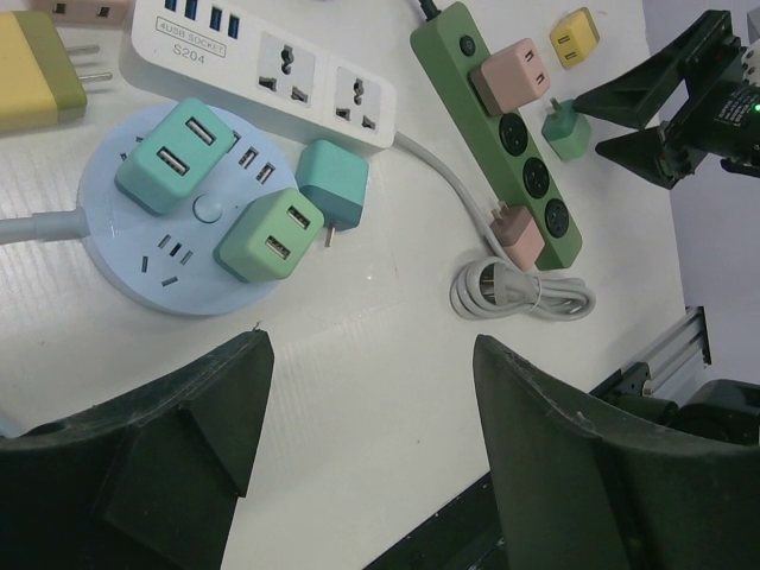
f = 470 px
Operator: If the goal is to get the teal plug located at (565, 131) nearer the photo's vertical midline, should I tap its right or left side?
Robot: right
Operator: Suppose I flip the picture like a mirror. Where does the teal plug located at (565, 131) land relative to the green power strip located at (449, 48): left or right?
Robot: left
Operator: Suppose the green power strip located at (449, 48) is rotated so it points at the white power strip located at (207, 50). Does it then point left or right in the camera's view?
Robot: left
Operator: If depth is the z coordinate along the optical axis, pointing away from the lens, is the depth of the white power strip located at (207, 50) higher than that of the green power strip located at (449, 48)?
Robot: no
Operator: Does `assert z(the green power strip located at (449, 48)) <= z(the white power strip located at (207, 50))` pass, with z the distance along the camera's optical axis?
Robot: no
